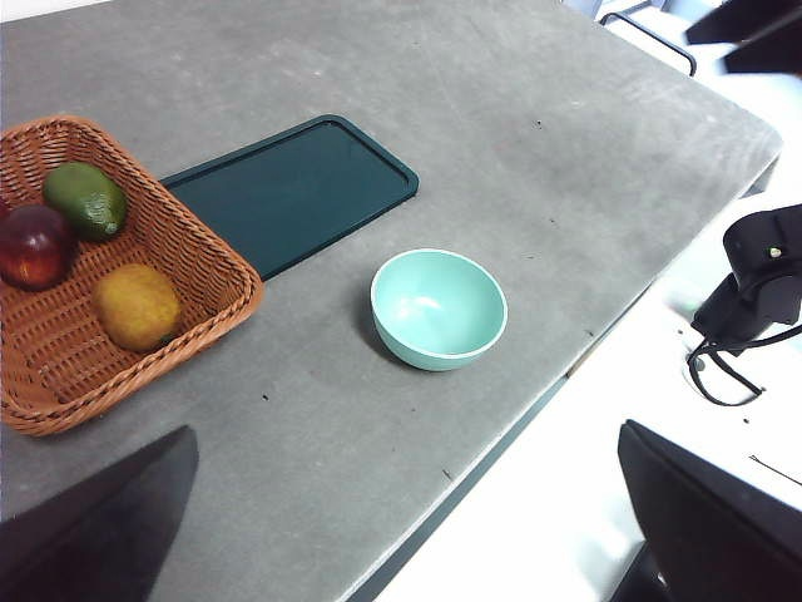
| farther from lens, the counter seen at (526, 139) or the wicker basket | The counter. |
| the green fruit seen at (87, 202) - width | 1.9 in. |
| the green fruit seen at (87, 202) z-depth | 18.8 in. |
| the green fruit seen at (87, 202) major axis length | 2.9 in. |
